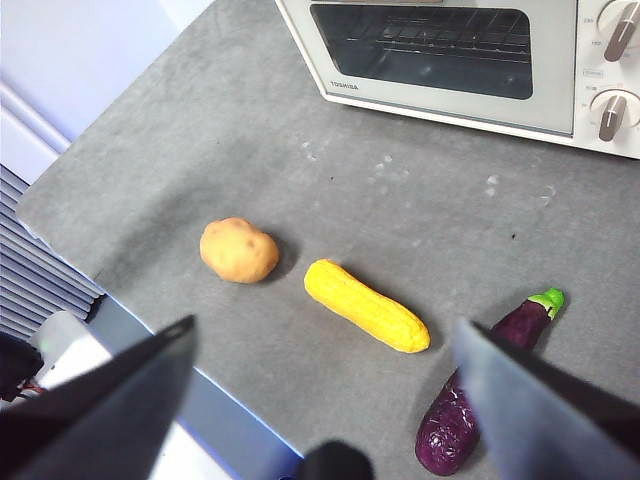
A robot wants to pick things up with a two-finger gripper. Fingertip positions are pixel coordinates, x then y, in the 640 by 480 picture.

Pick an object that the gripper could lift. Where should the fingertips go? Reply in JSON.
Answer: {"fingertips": [[348, 336], [384, 290]]}

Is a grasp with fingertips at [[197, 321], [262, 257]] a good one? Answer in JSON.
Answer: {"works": false, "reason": "finger_hits_object"}

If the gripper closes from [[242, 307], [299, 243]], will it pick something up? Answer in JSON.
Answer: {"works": false, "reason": "slips"}

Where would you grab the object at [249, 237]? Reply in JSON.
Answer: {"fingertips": [[213, 284], [266, 224]]}

